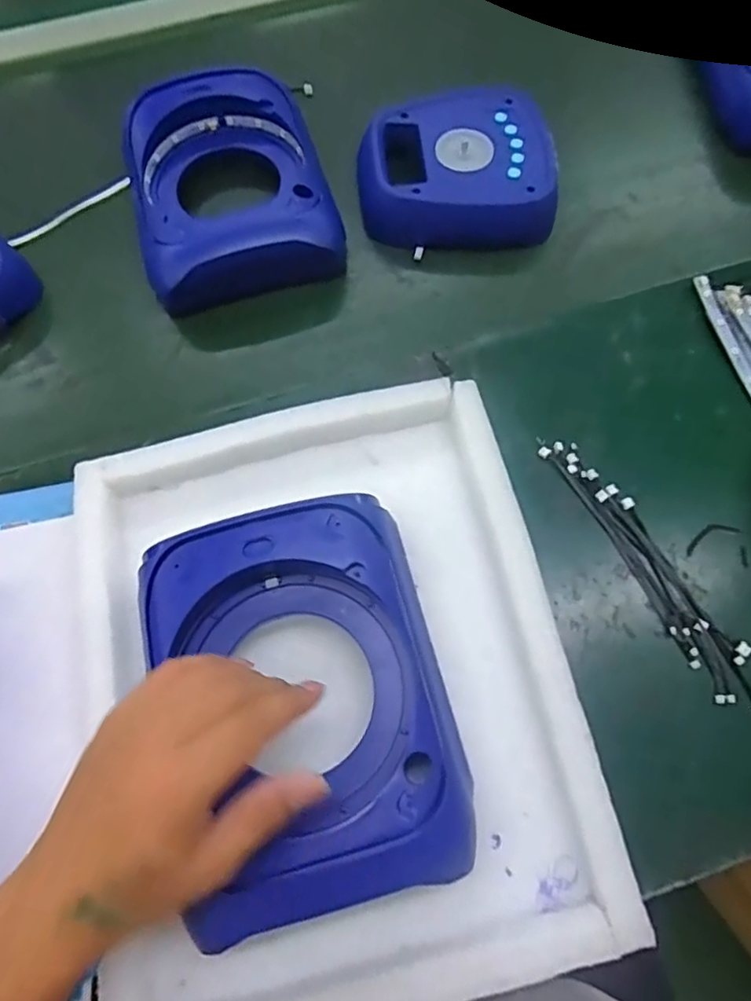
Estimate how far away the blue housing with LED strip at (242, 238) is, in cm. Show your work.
Edge pixels: (199, 72), (255, 294)
Physical span ≈ 20.9 cm
Span in pixels = sqrt((255 - 199)^2 + (294 - 72)^2) = 229 px
Focal length ≈ 610 px
Distance = focal length * physical span / span in pixels = 610 * 20.9 / 229 = 55.7 cm
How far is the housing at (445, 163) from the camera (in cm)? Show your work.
Edge pixels: (356, 173), (557, 173)
Physical span ≈ 18.9 cm
Span in pixels = 557 - 356 = 201 px
Distance = focal length * physical span / span in pixels = 610 * 18.9 / 201 = 57.4 cm
